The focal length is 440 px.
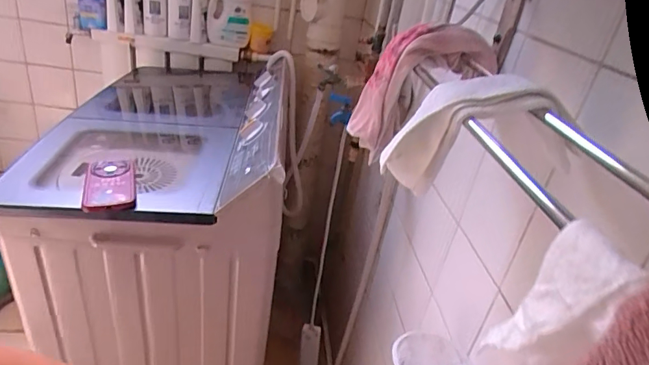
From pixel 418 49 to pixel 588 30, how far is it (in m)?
0.189

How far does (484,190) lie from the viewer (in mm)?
703

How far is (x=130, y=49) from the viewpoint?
1.676m

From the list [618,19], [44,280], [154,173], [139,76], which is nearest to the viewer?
[618,19]

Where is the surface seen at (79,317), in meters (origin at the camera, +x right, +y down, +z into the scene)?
(-0.477, 0.264, 0.856)

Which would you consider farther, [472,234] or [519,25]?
[472,234]

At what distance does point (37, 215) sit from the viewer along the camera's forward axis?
0.751 metres

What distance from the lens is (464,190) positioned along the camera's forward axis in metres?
0.718

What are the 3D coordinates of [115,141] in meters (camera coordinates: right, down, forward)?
(-0.495, -0.097, 1.039)

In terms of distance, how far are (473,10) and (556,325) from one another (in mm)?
604

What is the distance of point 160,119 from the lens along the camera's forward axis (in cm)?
115.5

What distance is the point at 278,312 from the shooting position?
2001 mm

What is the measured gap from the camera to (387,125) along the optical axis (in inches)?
23.84

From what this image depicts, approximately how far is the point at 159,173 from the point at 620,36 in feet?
2.835

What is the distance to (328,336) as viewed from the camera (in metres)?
1.902

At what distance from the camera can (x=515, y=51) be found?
622mm

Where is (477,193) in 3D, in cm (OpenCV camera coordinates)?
(24.8, 1.7, 71.0)

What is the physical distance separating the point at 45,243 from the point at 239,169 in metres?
0.367

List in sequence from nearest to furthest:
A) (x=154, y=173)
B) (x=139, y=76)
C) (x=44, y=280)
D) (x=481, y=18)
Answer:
1. (x=481, y=18)
2. (x=44, y=280)
3. (x=154, y=173)
4. (x=139, y=76)

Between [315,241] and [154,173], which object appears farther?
[315,241]

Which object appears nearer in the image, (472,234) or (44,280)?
(472,234)

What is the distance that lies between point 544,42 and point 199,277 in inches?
27.53

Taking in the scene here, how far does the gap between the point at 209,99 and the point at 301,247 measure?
2.379 feet
